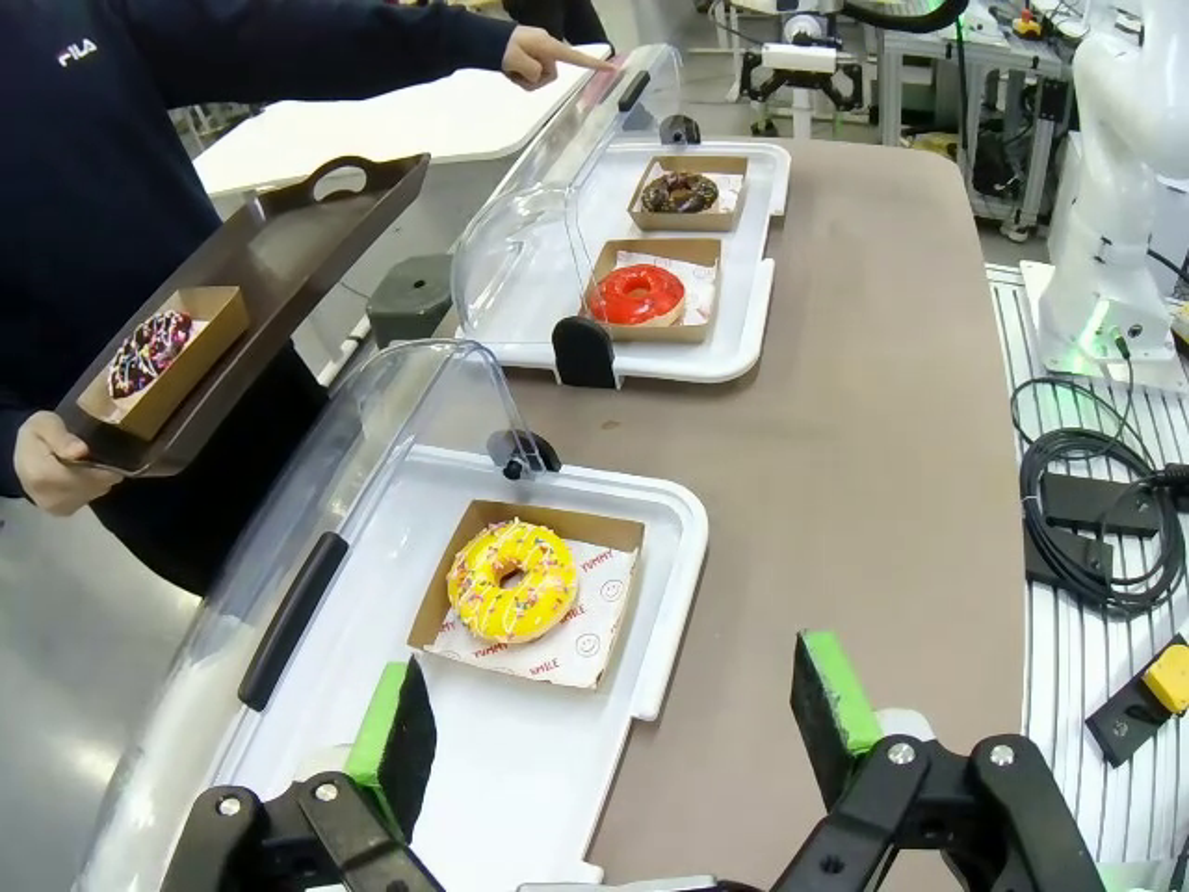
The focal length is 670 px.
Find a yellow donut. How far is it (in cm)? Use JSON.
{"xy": [522, 612], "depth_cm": 44.9}
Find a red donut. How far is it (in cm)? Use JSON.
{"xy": [638, 296], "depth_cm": 64.4}
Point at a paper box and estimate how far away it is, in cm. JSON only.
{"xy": [571, 655], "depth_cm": 45.1}
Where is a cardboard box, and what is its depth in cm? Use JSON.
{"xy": [712, 222], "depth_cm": 72.5}
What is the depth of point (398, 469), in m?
0.578
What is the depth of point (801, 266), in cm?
68.8
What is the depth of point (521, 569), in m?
0.478
